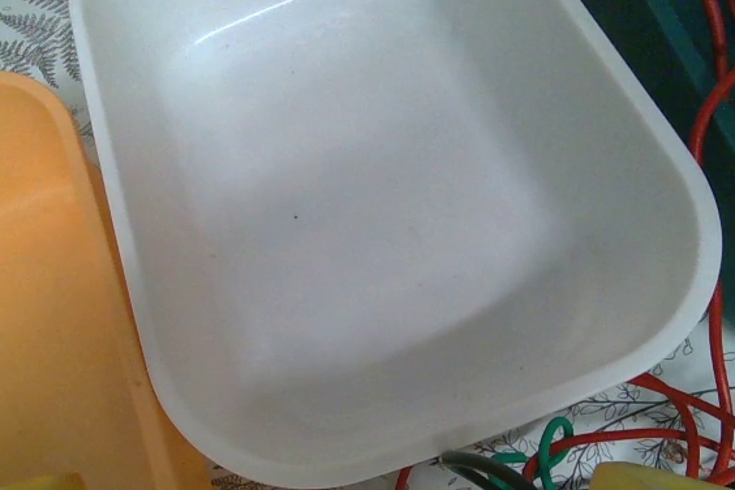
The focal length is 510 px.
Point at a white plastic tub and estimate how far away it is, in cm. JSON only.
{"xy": [413, 219], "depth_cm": 21.4}
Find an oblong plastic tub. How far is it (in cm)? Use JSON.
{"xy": [28, 386], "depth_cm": 21.5}
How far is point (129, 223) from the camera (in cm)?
15.9
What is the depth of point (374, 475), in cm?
12.6
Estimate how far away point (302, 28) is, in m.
0.254
